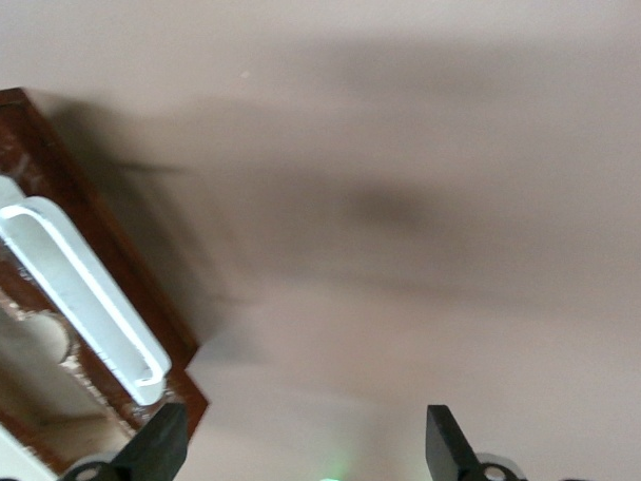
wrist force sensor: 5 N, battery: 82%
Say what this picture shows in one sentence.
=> It's a tilted, slightly blurry view of a shadowed pale surface with a dark brown wooden item at the left and black gripper fingers at the bottom.
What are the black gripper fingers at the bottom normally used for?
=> They're used for grasping and holding objects.
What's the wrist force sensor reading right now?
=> The wrist force sensor reads 5 N.
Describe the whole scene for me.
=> A plain pale beige surface fills most of the view, with soft blurry shadows across it. On the left is a dark reddish-brown wooden item with a long, whitish, glossy piece on it, seen at an angle. Two black gripper fingers poke in at the bottom edge, and there's a small green glow between them.
Along the gripper's forward direction, how far do the fingertips have left to the point located at 83,301 in millimetres?
=> 151 millimetres.
